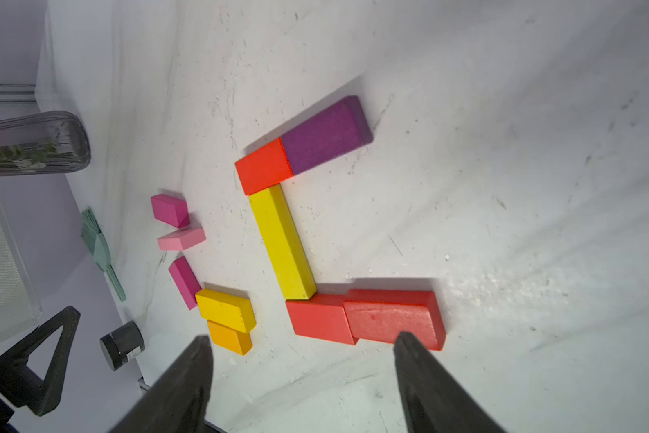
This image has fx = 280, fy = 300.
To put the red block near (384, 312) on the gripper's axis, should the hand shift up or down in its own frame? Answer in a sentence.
In the gripper's own frame, pointing straight at the red block near (384, 312) requires the gripper to move down.

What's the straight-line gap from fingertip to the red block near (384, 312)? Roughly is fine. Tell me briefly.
Around 10 cm to the red block near (384, 312).

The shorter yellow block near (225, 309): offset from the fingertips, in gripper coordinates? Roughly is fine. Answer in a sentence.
It's 9 cm left, 16 cm down and 16 cm forward in the gripper's frame.

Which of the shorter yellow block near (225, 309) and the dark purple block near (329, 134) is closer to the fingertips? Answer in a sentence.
Closest is the dark purple block.

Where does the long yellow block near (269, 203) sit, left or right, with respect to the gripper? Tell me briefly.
Left.

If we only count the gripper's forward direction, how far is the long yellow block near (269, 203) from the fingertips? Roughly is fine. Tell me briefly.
About 13 cm, forward only.

